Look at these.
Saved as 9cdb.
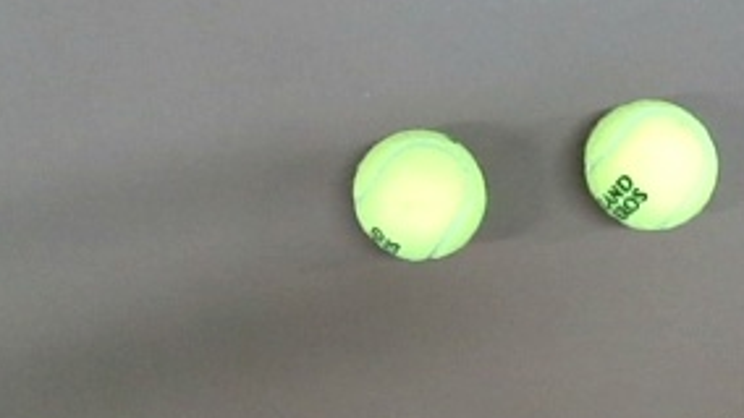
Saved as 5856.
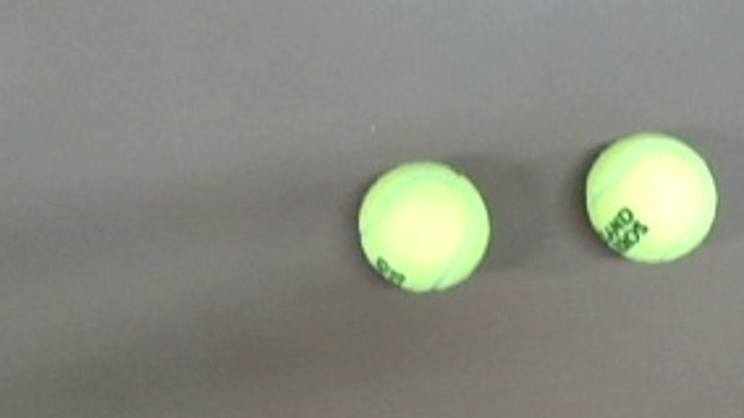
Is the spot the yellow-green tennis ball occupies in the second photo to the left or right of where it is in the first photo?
right

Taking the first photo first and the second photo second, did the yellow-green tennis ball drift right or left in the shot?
right

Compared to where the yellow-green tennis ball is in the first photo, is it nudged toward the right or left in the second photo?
right

